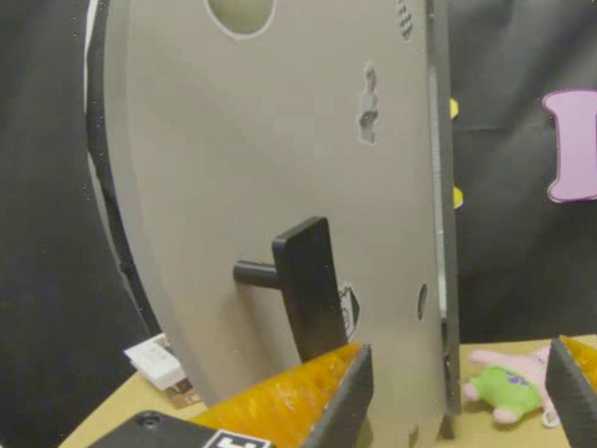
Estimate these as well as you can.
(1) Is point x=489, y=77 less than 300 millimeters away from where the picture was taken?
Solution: no
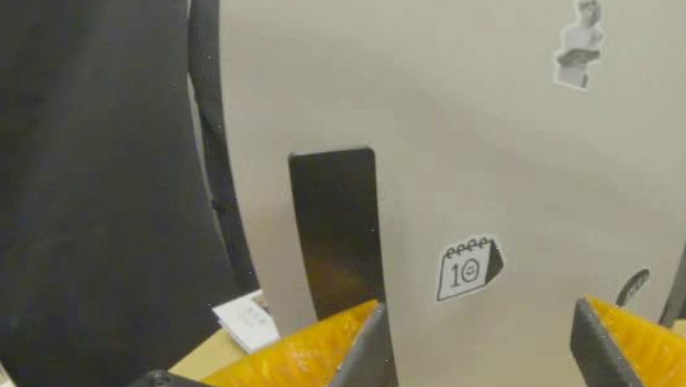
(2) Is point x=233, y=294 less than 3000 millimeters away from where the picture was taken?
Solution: yes
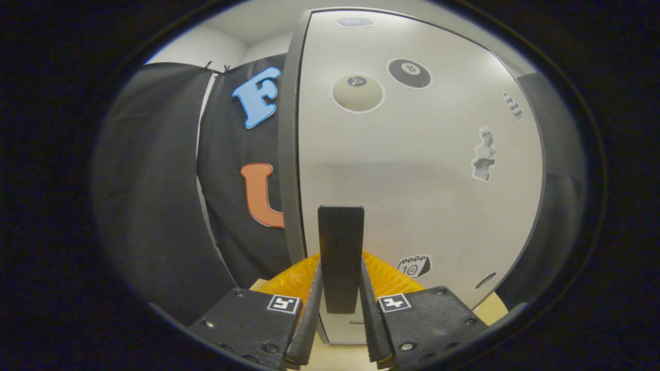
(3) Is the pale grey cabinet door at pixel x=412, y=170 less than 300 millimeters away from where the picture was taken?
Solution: yes
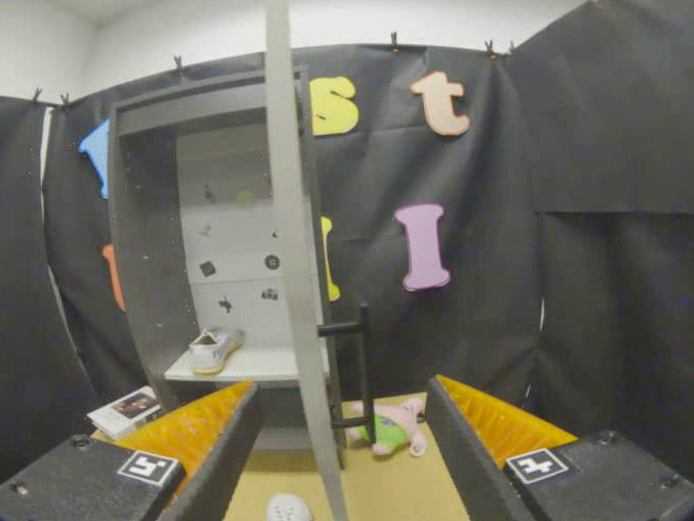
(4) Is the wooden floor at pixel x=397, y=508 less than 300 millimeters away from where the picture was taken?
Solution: no
